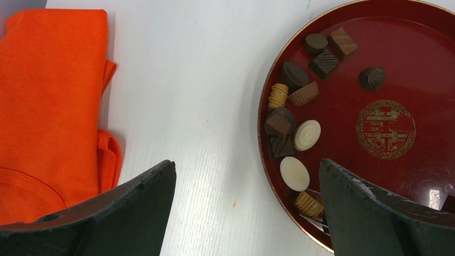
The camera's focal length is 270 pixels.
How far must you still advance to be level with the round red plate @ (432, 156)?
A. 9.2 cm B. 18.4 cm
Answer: A. 9.2 cm
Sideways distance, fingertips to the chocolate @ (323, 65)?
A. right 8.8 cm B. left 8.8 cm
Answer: A. right 8.8 cm
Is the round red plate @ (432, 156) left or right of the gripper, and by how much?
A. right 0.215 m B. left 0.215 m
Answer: A. right 0.215 m
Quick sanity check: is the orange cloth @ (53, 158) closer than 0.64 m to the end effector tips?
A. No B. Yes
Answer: B. Yes
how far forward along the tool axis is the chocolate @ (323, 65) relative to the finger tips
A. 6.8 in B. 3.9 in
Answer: A. 6.8 in
